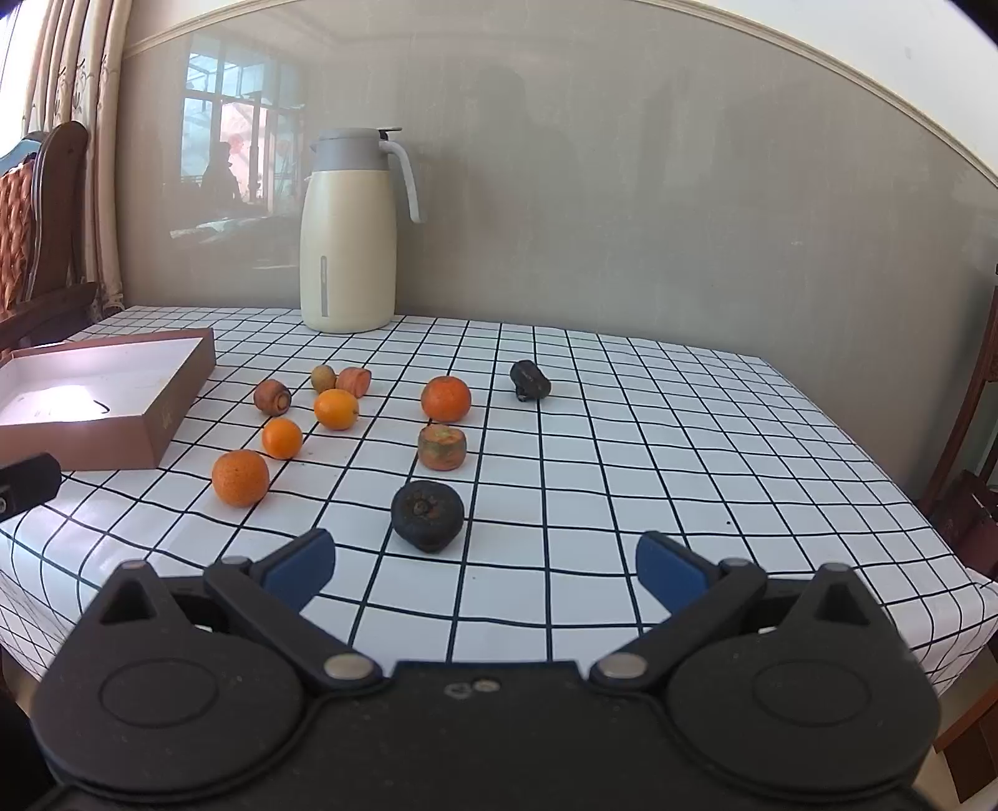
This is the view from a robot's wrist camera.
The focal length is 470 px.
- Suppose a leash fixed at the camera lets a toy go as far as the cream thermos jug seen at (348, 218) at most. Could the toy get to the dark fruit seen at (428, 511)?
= yes
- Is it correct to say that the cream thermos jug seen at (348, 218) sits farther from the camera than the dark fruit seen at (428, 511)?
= yes
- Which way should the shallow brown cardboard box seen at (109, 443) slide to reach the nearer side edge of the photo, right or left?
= left
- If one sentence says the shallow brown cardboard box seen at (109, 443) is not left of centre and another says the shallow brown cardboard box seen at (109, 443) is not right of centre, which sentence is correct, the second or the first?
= the second
